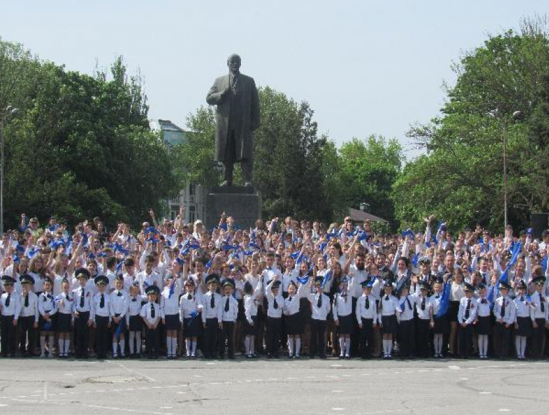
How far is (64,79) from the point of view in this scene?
2413 inches

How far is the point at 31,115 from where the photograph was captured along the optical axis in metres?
56.2

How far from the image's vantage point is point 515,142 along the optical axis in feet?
181

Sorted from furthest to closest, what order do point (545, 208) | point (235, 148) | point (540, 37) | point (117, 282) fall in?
point (540, 37) → point (545, 208) → point (235, 148) → point (117, 282)

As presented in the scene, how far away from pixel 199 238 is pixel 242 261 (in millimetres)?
1351

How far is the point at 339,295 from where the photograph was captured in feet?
70.3

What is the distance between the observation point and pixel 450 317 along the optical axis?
21466mm

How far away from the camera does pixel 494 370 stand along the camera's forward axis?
18747 mm

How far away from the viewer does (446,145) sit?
198ft

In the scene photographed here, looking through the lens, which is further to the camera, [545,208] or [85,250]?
[545,208]

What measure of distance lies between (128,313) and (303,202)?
5008cm

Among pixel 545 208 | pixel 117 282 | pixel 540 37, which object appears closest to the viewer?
pixel 117 282

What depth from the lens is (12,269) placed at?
21.3 meters

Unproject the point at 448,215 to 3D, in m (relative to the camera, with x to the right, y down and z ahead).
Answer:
(8.92, 0.39, 56.28)

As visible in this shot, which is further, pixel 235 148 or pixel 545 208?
pixel 545 208

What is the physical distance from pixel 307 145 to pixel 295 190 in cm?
454

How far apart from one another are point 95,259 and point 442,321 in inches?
273

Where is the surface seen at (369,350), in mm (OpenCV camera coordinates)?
(1850, 2785, 21451)

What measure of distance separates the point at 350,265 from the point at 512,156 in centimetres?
3504

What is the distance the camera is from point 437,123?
214 ft

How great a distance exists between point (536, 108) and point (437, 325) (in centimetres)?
3233

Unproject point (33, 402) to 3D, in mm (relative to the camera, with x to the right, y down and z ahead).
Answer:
(-3077, 2491, 14032)

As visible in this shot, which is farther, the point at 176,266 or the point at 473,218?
the point at 473,218
